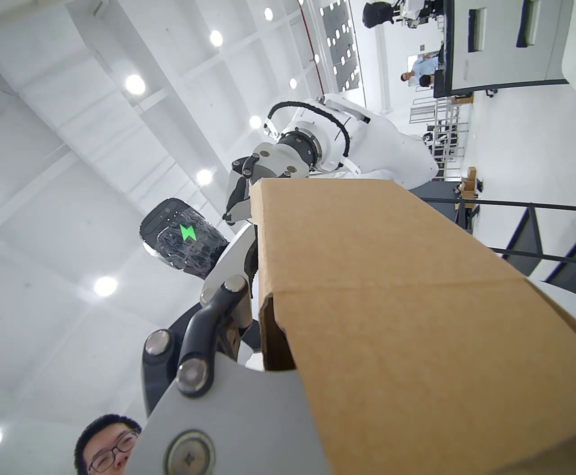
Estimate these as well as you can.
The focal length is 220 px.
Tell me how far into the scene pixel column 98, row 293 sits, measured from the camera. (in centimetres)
269.7 centimetres
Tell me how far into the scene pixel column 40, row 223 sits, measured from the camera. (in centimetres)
231.0 centimetres
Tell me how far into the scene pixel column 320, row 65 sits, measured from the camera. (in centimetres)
565.0 centimetres
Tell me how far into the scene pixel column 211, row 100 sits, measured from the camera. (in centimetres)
369.4 centimetres
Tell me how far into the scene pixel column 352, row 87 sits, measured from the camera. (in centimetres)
579.8 centimetres
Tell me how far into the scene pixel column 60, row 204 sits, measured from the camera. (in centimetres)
243.1 centimetres
